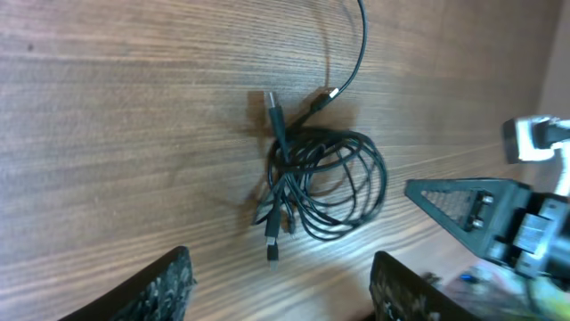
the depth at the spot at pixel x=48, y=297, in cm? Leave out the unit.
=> 19.0
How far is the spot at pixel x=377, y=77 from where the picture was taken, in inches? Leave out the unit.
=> 13.0
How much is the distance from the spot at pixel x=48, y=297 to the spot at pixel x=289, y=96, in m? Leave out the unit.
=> 0.233
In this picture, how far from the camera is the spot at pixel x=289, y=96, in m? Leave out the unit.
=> 0.267
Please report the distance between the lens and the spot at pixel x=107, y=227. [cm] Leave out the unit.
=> 20.2
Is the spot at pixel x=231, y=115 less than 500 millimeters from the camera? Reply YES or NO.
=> YES
